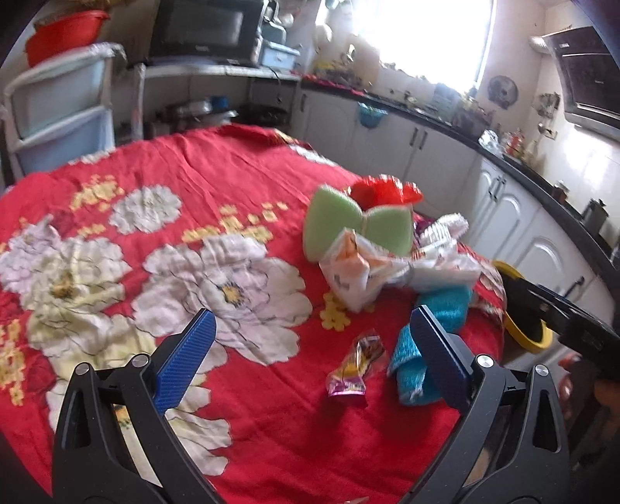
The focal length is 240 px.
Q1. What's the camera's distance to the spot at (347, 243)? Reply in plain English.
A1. It's about 8.5 inches away.

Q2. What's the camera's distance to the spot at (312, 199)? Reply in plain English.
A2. It's about 10.3 inches away.

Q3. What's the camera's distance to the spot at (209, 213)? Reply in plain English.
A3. It's about 11.3 inches away.

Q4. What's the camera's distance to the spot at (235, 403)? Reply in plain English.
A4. It's about 5.2 inches away.

